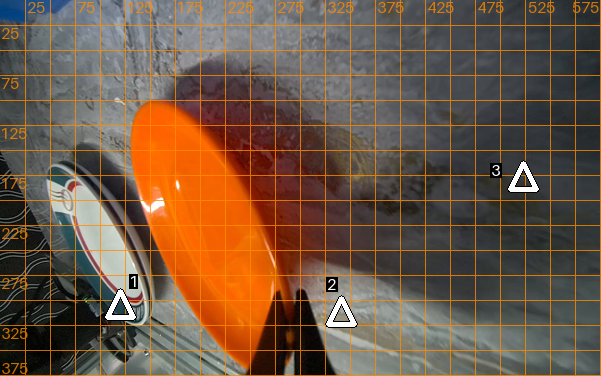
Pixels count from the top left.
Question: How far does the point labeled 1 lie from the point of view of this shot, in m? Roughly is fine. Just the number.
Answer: 0.26

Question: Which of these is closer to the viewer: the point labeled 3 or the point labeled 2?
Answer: point labeled 3

